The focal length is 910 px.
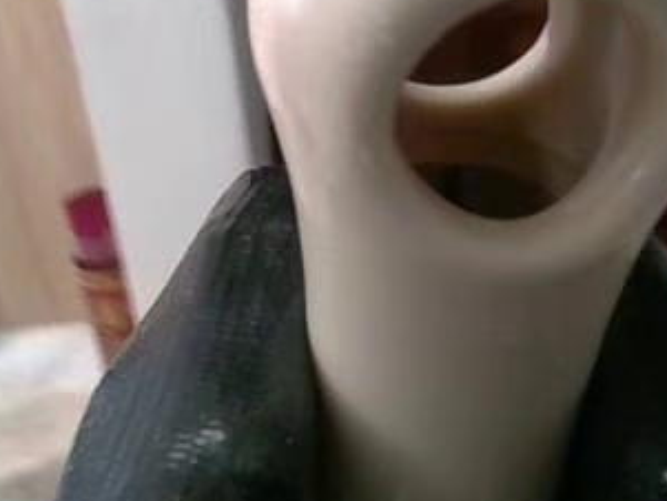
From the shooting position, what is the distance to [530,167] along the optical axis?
6.3cm

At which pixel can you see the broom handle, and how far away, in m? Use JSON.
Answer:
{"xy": [484, 167], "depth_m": 0.064}

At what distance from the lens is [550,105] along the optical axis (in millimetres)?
63

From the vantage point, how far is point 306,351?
6.3cm

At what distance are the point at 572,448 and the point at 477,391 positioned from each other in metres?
0.016

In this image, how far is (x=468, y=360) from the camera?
0.059 metres

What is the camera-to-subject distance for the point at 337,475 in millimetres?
70

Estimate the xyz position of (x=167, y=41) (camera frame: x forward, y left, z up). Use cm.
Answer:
(76.6, 14.5, 18.3)

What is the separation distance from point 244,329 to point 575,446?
0.029 metres

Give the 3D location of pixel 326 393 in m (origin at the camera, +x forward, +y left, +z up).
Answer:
(0.065, 0.001, -0.010)

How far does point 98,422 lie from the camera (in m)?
0.063

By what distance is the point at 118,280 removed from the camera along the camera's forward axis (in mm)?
1115

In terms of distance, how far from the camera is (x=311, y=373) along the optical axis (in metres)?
0.064
